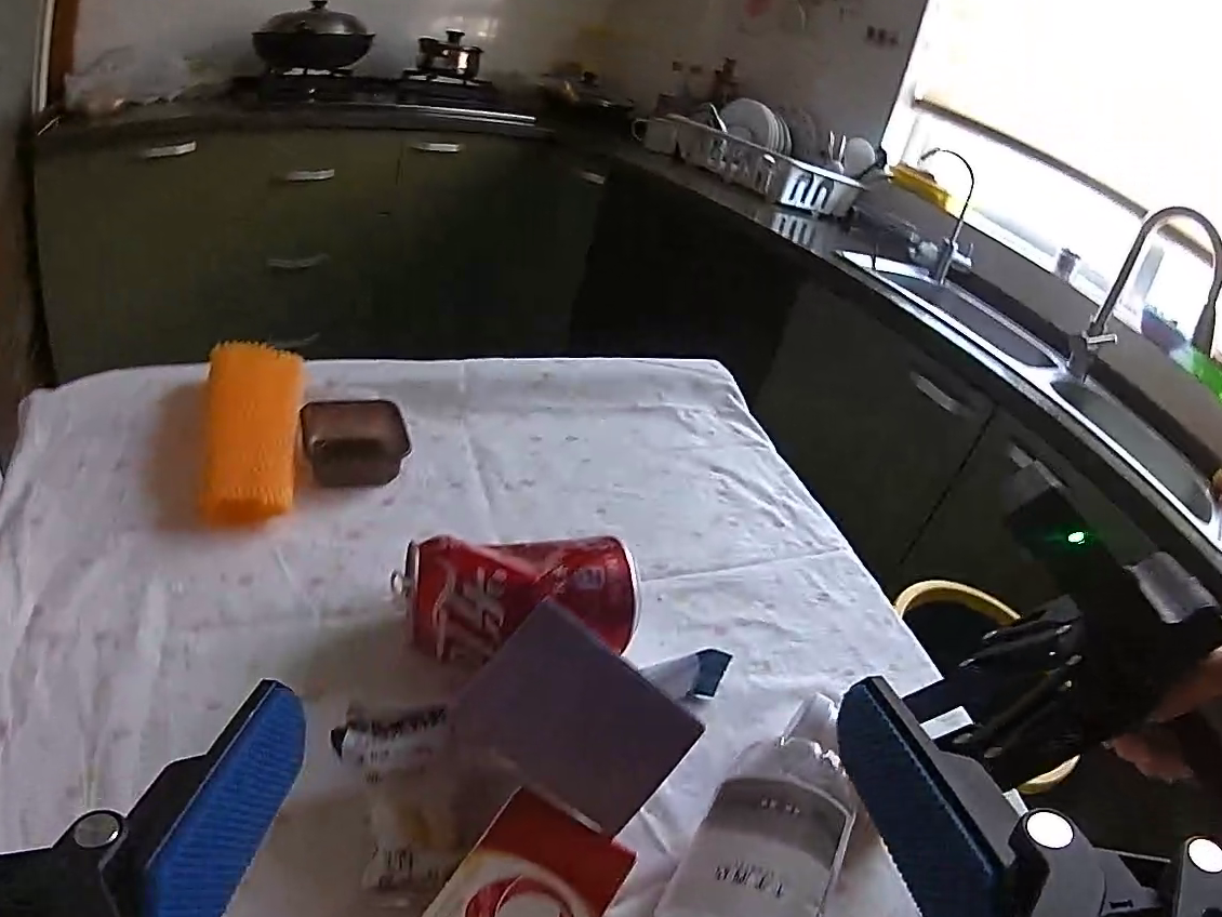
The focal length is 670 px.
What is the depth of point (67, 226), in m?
1.031
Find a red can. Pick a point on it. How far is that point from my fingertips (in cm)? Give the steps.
Where the fingertips would meet: at (561, 681), depth ≈ 13.1 cm
Red can: at (469, 594), depth ≈ 29.3 cm
Forward = object depth − fingertip depth = 29.3 − 13.1 = 16.2 cm
Right of the fingertips ≈ -4.1 cm
Down from the fingertips ≈ 0.3 cm
Distance = √(forward² + right² + down²) = √(16.2² + (-4.1)² + 0.3²) = 16.7 cm
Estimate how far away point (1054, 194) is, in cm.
101.8
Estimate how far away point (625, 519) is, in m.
0.448
